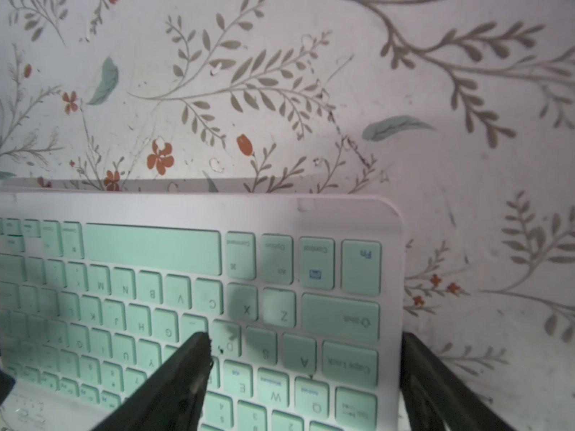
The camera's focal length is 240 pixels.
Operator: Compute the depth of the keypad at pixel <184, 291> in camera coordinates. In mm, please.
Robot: About 118 mm.
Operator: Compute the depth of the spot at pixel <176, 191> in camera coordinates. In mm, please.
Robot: About 126 mm.
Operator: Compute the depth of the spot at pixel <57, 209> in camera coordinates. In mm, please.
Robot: About 139 mm.
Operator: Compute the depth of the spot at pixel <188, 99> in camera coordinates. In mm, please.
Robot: About 117 mm.
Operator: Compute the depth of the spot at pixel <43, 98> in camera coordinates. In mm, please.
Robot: About 151 mm.
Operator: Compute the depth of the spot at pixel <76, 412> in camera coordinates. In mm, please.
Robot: About 158 mm.
